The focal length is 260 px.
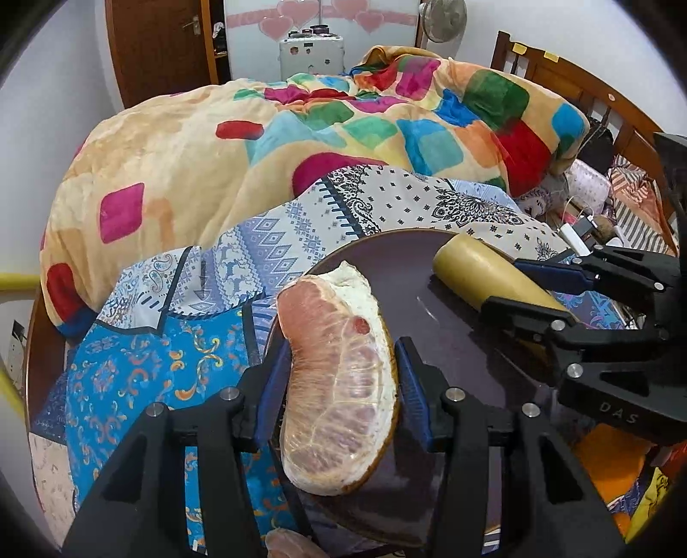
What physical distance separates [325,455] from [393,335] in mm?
77

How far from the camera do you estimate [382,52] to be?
0.648 metres

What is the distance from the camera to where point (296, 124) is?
33.8cm

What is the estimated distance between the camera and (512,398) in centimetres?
12.0

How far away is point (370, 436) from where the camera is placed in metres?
0.092

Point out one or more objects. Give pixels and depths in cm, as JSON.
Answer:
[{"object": "pomelo wedge", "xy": [339, 378], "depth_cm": 10.6}, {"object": "dark plate", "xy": [426, 266], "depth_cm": 17.1}]

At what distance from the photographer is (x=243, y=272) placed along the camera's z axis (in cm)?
26.2

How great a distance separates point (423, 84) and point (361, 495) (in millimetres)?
797

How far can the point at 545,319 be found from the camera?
0.099 metres

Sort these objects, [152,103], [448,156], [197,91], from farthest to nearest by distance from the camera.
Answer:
[197,91] > [152,103] > [448,156]

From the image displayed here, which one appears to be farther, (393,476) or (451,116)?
(451,116)

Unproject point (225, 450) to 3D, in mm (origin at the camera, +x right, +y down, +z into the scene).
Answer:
(-31, 45, 53)

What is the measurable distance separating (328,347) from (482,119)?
0.605 meters

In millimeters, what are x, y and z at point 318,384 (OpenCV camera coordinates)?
(-11, 46, 107)

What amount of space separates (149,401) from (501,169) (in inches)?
22.25

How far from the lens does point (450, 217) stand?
0.844ft

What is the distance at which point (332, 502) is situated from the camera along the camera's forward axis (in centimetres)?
9.4

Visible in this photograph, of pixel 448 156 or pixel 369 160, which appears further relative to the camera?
pixel 448 156
